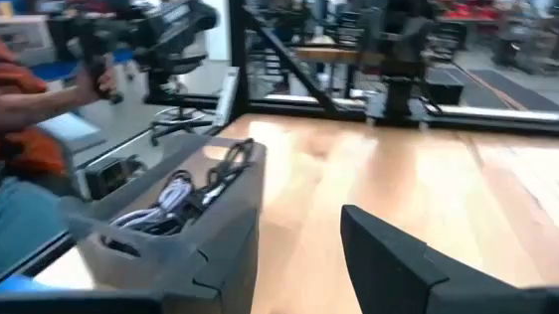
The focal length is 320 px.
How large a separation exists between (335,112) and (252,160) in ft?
1.442

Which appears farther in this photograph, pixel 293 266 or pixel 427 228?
pixel 427 228

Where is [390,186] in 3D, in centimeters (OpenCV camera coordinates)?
(15.7, 4.2, 46.1)

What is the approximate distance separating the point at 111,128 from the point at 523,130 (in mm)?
3401

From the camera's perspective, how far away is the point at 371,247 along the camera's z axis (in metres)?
0.083

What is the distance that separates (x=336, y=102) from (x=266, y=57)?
207 mm

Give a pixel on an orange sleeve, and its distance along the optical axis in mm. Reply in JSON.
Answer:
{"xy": [25, 79], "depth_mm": 912}

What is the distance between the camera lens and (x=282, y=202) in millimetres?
421

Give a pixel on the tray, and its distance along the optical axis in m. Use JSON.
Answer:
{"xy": [181, 190], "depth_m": 0.375}

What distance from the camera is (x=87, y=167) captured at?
39.3 cm

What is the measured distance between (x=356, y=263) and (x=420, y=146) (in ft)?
1.833

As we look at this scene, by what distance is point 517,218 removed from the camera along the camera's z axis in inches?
15.26

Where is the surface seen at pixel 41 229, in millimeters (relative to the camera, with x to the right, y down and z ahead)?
(-465, 141, 614)

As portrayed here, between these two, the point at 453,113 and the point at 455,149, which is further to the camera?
the point at 453,113

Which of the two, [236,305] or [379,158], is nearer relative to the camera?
[236,305]

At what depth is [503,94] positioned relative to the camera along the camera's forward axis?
3.461 meters

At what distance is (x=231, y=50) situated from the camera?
30.08 inches

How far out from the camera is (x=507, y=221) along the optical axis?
15.00 inches

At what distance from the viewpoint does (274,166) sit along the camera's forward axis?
0.525 m
